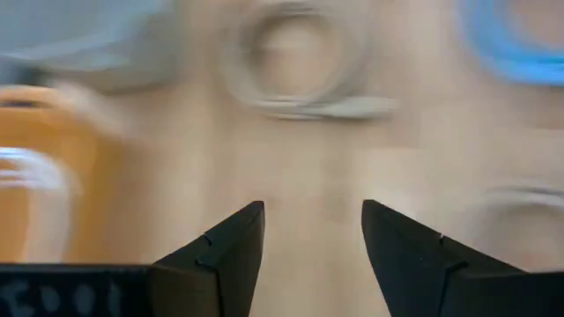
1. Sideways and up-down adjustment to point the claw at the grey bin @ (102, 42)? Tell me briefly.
Roughly 17.4 centimeters left and 6.9 centimeters up.
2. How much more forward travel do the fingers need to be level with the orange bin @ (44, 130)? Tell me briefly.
It's 20.1 centimeters.
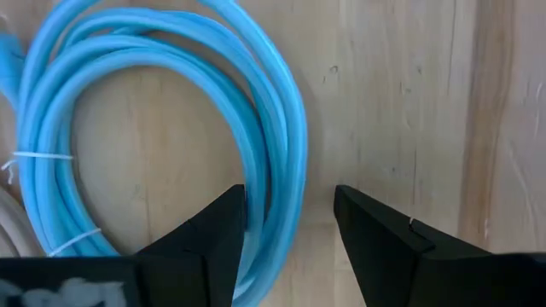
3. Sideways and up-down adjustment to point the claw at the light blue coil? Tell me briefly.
Roughly 10.3 centimeters left and 4.3 centimeters up.
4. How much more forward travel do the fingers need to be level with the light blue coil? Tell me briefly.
It's 1.7 centimeters.
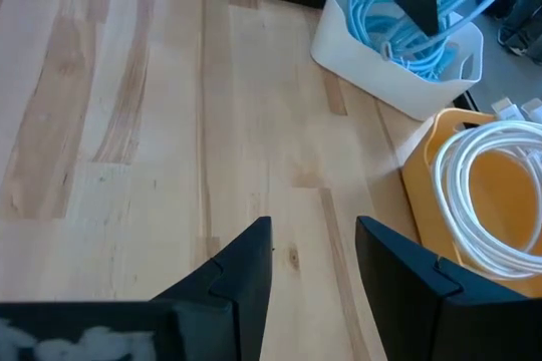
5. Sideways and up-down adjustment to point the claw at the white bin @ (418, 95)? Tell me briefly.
Roughly 14.1 centimeters right and 1.5 centimeters up.
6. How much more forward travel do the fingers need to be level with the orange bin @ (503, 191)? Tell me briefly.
It's 24.0 centimeters.
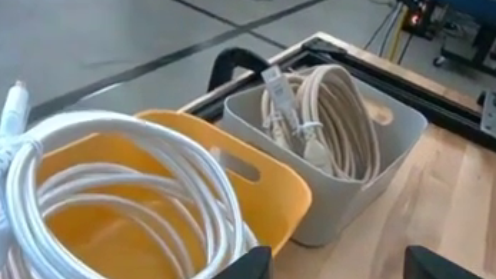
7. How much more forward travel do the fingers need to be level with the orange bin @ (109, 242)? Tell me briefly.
It's 21.7 centimeters.
